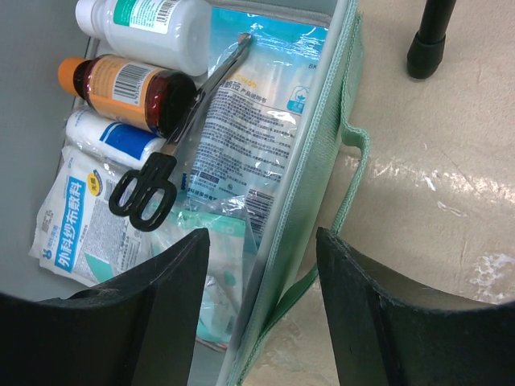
Q1. Advance the TCP 200 millimeters along its approach direction: would it remain short of the white bottle at pixel (x=159, y=32)?
A1. no

Q2. State the distance between the gripper fingertips and the brown bottle at pixel (x=146, y=96). Report lengths in millimetres. Reply in plain English.
A2. Roughly 116 millimeters.

Q3. How far left/right must the TCP travel to sit in line with the white bottle at pixel (x=159, y=32)? Report lengths in millimetres. Reply in plain English.
A3. Approximately 62 millimeters left.

